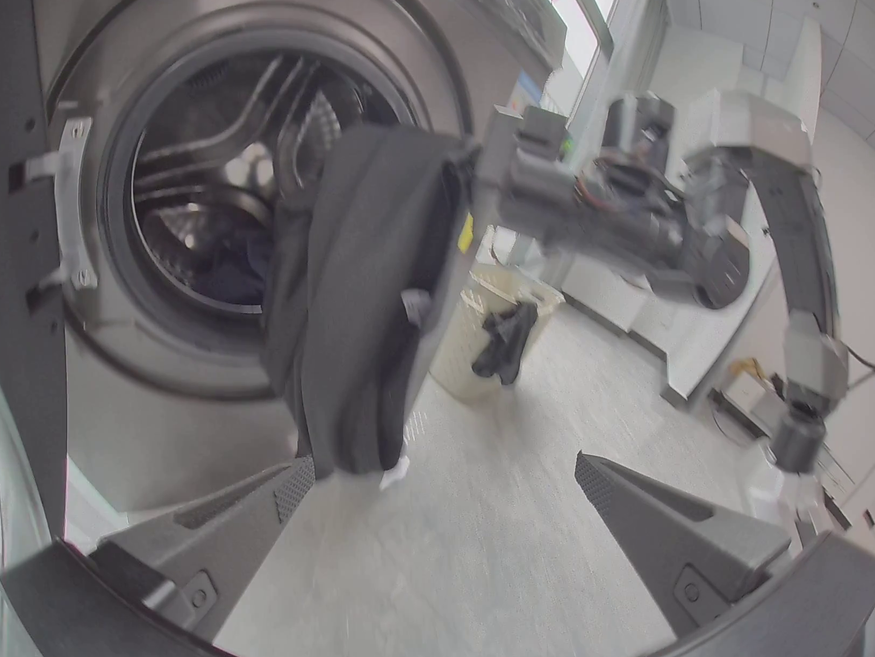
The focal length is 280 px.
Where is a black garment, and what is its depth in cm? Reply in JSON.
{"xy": [509, 327], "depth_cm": 60.9}
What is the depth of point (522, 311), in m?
0.62
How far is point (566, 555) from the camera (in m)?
0.46
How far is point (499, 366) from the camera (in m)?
0.62
